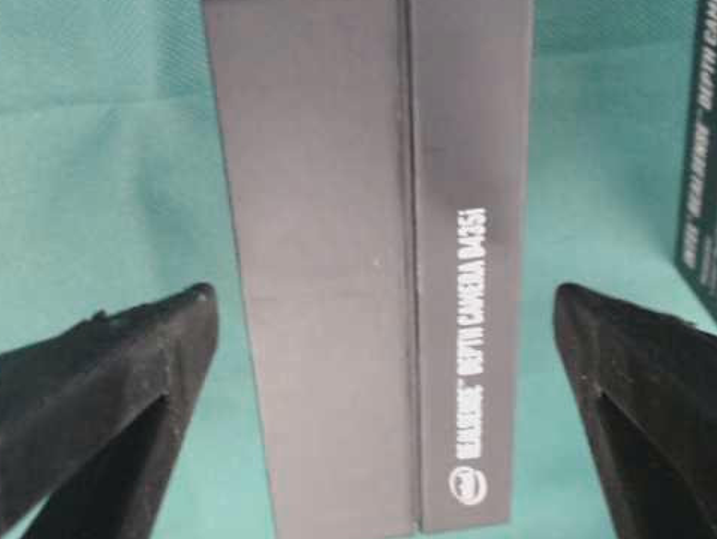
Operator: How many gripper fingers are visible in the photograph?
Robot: Two gripper fingers are visible.
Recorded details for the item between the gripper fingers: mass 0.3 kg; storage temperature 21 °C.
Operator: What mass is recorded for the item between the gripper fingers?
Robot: 0.3 kg
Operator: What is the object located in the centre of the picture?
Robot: It is a grey box labelled as a RealSense depth camera D435i.
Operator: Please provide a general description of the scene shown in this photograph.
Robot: A grey box with white lettering lies on a teal fabric surface between two dark gripper fingers. Part of another dark item with pale lettering is visible at the right edge. The fabric shows faint creases.
Operator: Along the viewing direction, how far away is the spot at pixel (95, 220)? Report lengths in cm. Just the number.
Robot: 25.4
Operator: Could you check which is nearer to the camera, the box @ (370, 216) or the spot at pixel (687, 267)?
Robot: box @ (370, 216)
Operator: Which is nearer in depth, the spot at pixel (687, 351) or the spot at pixel (398, 216)?
Robot: spot at pixel (687, 351)
